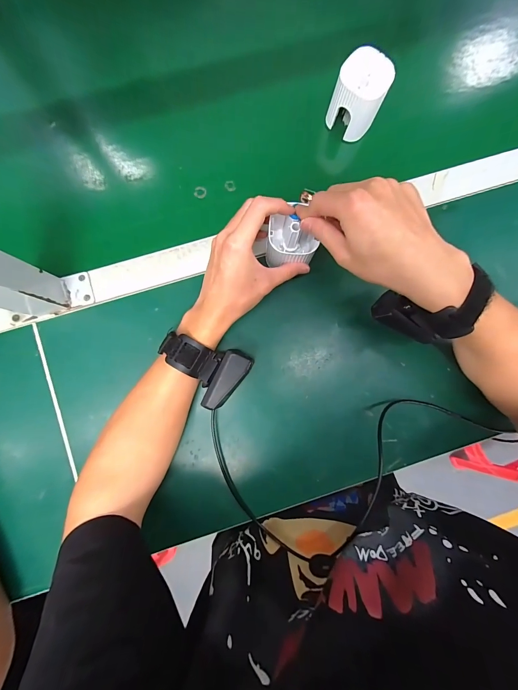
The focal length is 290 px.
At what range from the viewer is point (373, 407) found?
0.357 meters

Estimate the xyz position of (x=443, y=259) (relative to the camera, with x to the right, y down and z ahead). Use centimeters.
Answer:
(14.8, -6.8, 23.3)

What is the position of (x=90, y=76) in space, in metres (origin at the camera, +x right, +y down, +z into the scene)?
(-0.295, -0.470, 0.510)

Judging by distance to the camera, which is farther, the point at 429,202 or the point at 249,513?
the point at 429,202

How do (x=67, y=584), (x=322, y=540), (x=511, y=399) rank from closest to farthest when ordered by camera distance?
(x=67, y=584) → (x=511, y=399) → (x=322, y=540)

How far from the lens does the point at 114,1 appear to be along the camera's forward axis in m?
0.485

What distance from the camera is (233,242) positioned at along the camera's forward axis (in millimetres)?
272

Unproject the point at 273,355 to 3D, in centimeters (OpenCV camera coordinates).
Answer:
(1.9, 1.2, 36.0)

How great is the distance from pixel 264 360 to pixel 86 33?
61.0cm

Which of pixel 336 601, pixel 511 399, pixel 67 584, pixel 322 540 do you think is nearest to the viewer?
pixel 336 601

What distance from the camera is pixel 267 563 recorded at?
303 mm

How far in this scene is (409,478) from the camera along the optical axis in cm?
117.7

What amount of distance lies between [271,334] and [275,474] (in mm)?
168

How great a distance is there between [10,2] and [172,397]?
584mm

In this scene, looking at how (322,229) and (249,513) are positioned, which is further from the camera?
(249,513)

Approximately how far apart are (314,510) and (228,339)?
248 mm

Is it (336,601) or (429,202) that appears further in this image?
(429,202)

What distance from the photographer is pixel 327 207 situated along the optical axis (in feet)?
0.816

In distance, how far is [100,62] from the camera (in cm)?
51.2

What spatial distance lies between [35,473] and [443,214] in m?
0.590

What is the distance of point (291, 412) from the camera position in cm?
35.8

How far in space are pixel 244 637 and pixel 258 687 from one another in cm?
3.6

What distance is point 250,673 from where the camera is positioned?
7.99 inches
